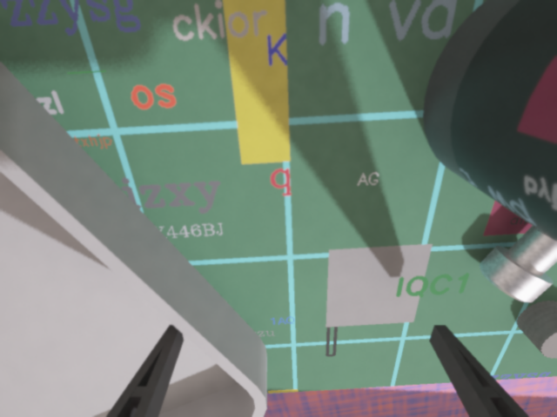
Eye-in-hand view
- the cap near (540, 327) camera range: 4.7 inches
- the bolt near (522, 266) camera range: 3.8 inches
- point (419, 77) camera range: 3.2 inches
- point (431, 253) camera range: 4.3 inches
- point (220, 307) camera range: 4.5 inches
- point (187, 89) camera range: 3.2 inches
